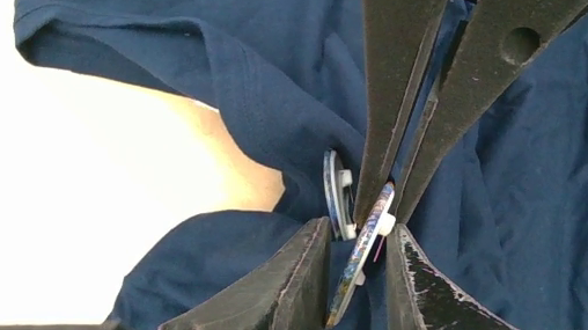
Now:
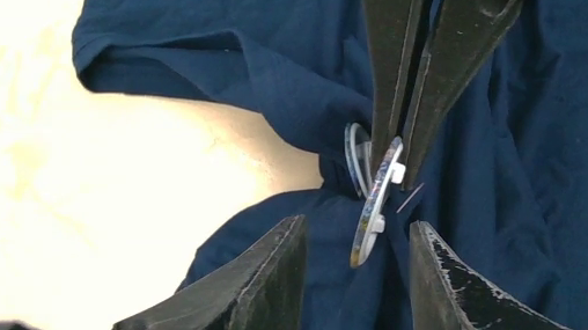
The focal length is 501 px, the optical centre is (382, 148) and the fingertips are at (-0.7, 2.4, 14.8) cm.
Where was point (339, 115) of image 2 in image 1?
[314, 137]
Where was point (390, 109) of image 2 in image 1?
[384, 152]
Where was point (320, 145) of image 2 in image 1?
[284, 163]
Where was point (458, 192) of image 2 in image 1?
[426, 214]
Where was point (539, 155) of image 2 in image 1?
[502, 182]
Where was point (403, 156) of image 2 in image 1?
[393, 206]
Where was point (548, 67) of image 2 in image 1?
[519, 96]
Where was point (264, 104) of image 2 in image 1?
[224, 105]
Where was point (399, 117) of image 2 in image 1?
[393, 161]
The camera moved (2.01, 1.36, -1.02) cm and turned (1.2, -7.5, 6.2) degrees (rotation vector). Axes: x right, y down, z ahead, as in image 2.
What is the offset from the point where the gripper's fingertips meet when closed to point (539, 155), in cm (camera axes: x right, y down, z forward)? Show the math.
In image 1: (502, 182)
Lens distortion: small
Corrected for the turn = (502, 182) rotated by (-1.2, 7.5, -6.2) degrees = (578, 177)
Parallax in x = 578 - 539 = 39 px
Pixels from centre = 578 - 382 = 196 px
Depth = (focal length · move right - pixels from centre · move ahead) / parallax = (501 · 2.01 - 196 · (-1.02)) / 39 = (1007.01 - (-199.92)) / 39 = 1206.93 / 39 = 30.9 cm
Right of the camera = (x - centre x) · depth / focal length = (539 - 382) · 30.9 / 501 = 9.7 cm
Down from the camera = (y - centre y) · depth / focal length = (155 - 148) · 30.9 / 501 = 0.4 cm
Offset = (right, down, depth) - fingertips = (9.7, 0.4, 30.9) - (-0.7, 2.4, 14.8) = (10.4, -2.0, 16.1) cm
Is that point where the fingertips would close? no
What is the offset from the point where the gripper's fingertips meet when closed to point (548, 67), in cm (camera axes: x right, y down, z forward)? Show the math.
In image 1: (519, 96)
Lens distortion: small
Corrected for the turn = (519, 96) rotated by (-1.2, 7.5, -6.2) degrees = (586, 86)
Parallax in x = 586 - 548 = 38 px
Pixels from centre = 586 - 382 = 204 px
Depth = (focal length · move right - pixels from centre · move ahead) / parallax = (501 · 2.01 - 204 · (-1.02)) / 38 = (1007.01 - (-208.08)) / 38 = 1215.09 / 38 = 32.0 cm
Right of the camera = (x - centre x) · depth / focal length = (548 - 382) · 32.0 / 501 = 10.6 cm
Down from the camera = (y - centre y) · depth / focal length = (67 - 148) · 32.0 / 501 = -5.2 cm
Offset = (right, down, depth) - fingertips = (10.6, -5.2, 32.0) - (-0.7, 2.4, 14.8) = (11.3, -7.6, 17.2) cm
Is that point where the fingertips would close? no
